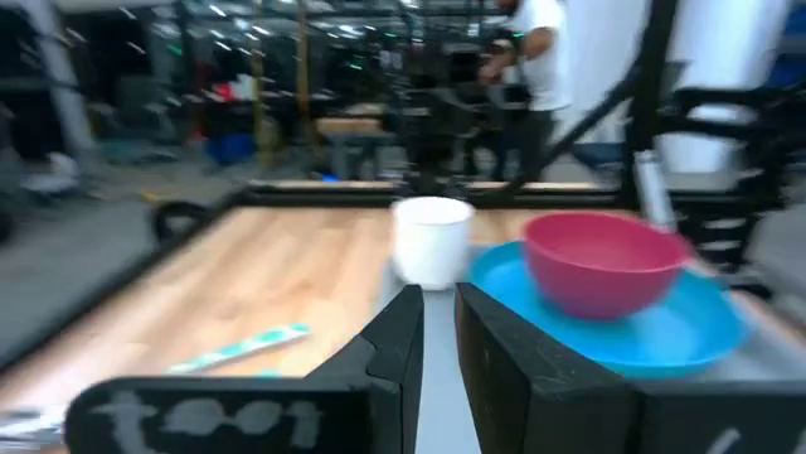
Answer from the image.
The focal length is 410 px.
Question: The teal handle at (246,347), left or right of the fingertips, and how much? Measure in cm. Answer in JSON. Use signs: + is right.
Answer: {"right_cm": -15.7}

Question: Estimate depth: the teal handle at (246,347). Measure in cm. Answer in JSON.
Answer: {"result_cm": 37.0}

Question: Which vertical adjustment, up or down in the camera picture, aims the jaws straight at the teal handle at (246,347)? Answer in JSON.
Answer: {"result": "down"}

